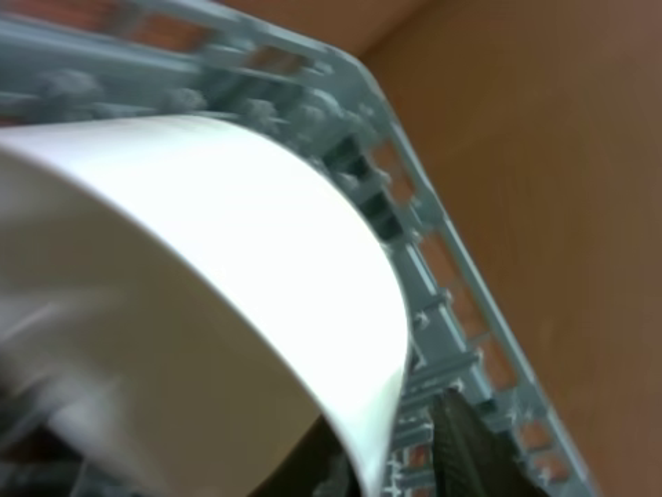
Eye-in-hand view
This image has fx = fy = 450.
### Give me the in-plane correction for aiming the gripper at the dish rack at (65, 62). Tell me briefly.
About 165 mm left and 63 mm up.

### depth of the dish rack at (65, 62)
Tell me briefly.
I'd say 219 mm.

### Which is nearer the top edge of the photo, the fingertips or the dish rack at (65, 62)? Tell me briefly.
The dish rack at (65, 62) is closer to the top edge than the fingertips.

